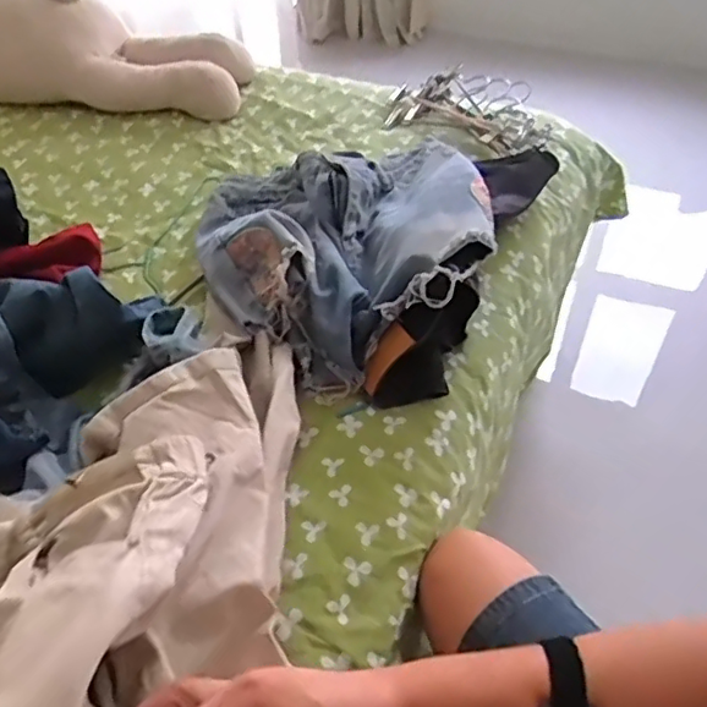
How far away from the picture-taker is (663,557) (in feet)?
6.327

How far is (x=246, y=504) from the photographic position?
590 mm

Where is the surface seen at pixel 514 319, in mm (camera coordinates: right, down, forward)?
(210, -44, 916)

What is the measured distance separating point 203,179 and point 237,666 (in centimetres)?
84.8

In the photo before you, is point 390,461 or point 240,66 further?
point 240,66

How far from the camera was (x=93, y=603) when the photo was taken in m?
0.393

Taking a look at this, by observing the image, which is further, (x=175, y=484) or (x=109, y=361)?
(x=109, y=361)

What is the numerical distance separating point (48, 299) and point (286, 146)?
58.5cm

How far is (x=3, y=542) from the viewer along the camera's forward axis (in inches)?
19.94

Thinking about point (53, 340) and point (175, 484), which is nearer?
point (175, 484)

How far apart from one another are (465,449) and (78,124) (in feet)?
3.113

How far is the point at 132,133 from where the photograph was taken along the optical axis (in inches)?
48.87

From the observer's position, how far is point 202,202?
3.494ft

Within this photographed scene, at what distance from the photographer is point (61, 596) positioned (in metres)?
0.413

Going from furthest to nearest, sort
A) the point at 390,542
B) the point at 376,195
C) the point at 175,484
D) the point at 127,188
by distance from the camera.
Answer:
the point at 127,188 > the point at 376,195 > the point at 390,542 > the point at 175,484

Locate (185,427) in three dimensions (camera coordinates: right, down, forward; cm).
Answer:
(-15.5, 6.8, 64.8)

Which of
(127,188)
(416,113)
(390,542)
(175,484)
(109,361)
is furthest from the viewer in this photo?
(416,113)

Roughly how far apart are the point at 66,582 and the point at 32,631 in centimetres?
3.8

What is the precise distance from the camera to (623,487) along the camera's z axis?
1848 mm

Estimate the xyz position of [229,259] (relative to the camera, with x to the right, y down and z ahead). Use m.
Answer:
(-0.157, -0.118, 0.886)

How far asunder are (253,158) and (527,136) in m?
0.450

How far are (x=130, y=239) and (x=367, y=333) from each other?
46.9cm

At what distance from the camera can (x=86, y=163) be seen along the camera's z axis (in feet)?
3.853
